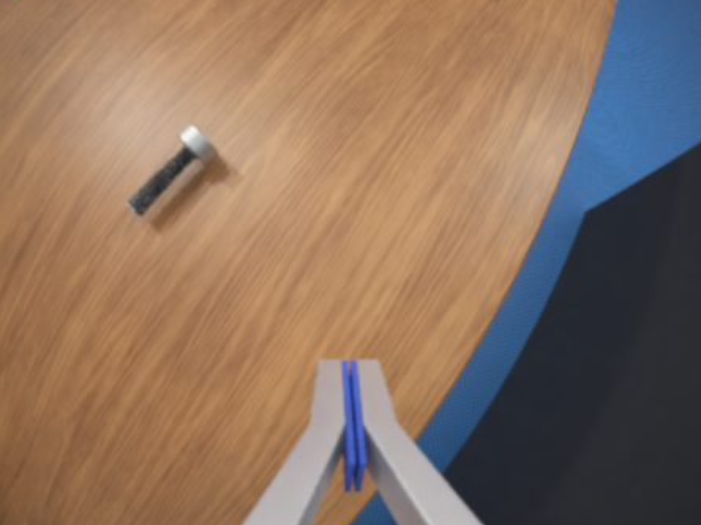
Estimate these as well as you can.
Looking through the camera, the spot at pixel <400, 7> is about twenty-one centimetres away.
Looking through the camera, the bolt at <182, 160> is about seventeen centimetres away.
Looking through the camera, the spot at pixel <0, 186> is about eighteen centimetres away.
